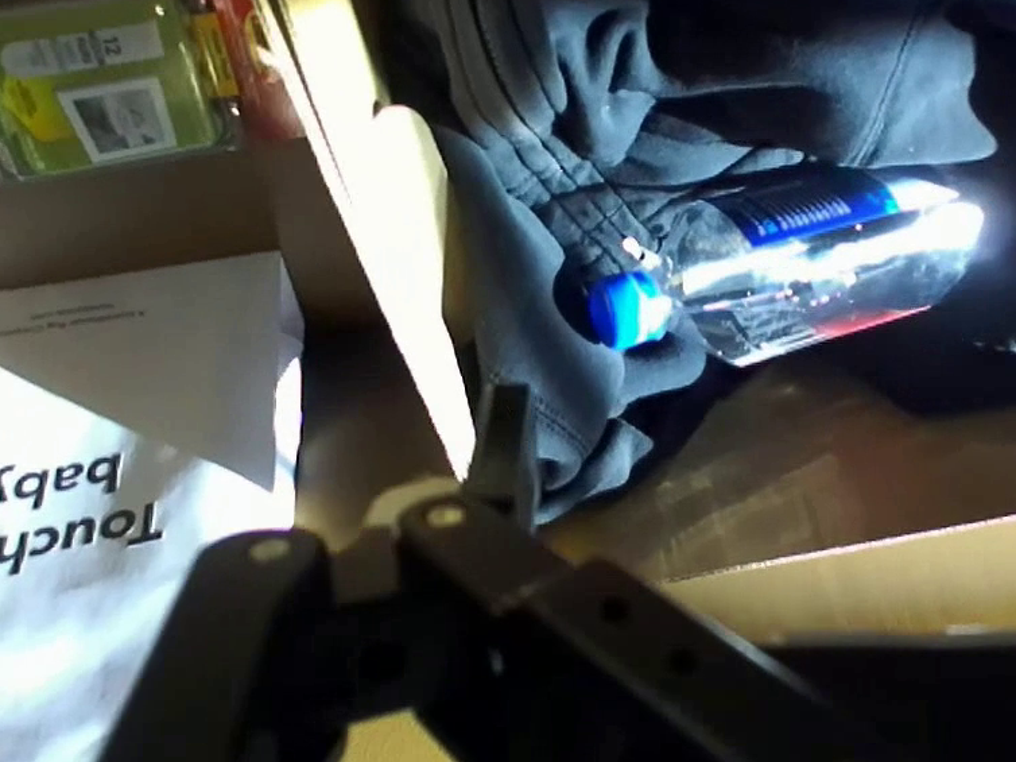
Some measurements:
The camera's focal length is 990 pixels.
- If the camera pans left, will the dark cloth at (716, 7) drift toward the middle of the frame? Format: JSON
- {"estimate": "no"}
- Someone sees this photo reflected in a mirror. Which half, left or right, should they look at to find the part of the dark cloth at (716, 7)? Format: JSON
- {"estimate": "left"}
